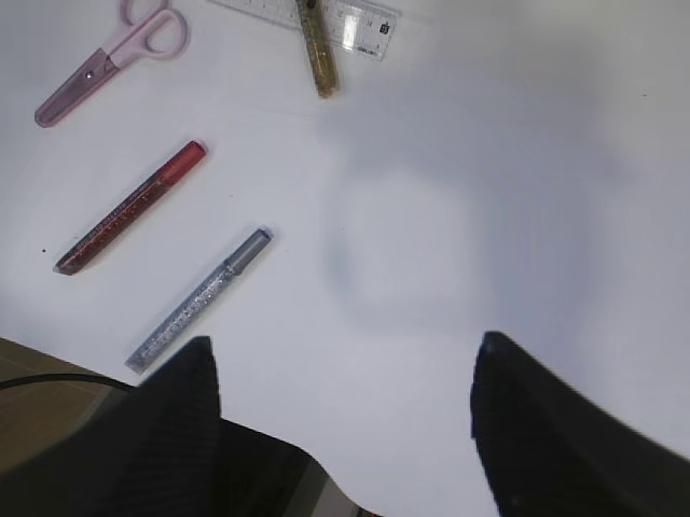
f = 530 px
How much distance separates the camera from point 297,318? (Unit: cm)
35.2 centimeters
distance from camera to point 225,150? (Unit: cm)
35.5 centimeters
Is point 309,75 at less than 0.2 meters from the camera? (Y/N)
N
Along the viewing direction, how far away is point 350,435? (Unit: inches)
13.8 inches
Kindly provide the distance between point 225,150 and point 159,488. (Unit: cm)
29.1 centimeters
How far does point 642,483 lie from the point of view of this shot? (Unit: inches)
2.6 inches
